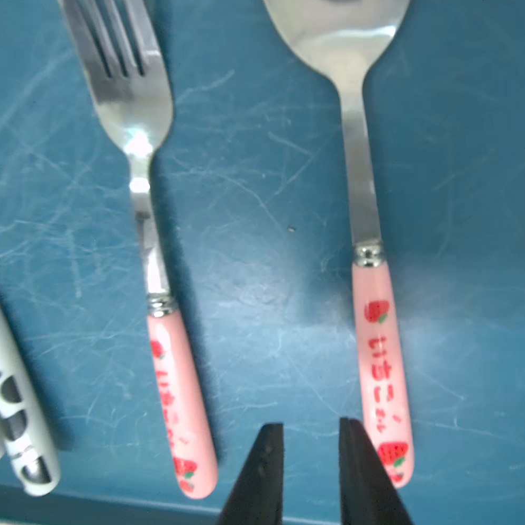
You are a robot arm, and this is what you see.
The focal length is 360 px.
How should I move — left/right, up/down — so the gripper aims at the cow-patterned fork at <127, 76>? Left by 52mm; up by 81mm
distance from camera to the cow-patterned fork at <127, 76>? 102mm
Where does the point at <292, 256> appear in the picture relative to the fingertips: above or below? Above
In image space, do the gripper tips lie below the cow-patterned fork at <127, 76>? Yes
